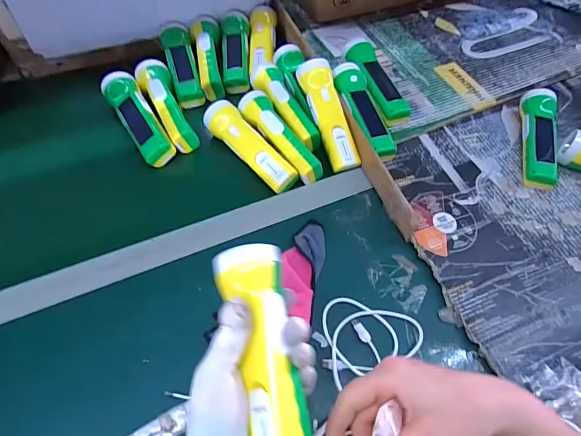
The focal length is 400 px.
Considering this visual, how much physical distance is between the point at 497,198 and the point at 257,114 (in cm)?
37.2

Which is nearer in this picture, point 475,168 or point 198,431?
point 198,431

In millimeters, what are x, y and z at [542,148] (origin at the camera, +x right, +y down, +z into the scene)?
(372, -102, 570)

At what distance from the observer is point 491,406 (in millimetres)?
280

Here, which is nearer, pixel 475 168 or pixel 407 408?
pixel 407 408

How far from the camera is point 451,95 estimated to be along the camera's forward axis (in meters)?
0.666

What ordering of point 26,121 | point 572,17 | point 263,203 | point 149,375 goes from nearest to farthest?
point 149,375 < point 263,203 < point 26,121 < point 572,17

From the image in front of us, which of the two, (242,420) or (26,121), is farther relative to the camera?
(26,121)

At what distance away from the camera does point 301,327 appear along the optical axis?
32.0cm

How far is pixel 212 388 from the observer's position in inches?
11.41

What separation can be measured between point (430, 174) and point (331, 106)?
17.6 cm

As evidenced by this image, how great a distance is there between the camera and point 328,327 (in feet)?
1.521

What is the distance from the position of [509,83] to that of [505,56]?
8.1 centimetres

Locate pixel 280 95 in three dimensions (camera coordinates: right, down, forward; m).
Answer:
(-0.014, -0.191, 0.634)

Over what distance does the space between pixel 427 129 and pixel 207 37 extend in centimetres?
40.9

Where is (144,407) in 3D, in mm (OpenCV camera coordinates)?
(-146, 191, 423)

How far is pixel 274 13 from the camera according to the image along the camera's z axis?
0.770 m

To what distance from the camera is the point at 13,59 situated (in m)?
0.694

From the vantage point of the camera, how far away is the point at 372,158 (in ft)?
1.825

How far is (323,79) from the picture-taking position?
23.64 inches

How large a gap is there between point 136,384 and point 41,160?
48.3 centimetres

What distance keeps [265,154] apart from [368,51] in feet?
0.865

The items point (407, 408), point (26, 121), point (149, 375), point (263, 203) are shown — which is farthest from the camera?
point (26, 121)
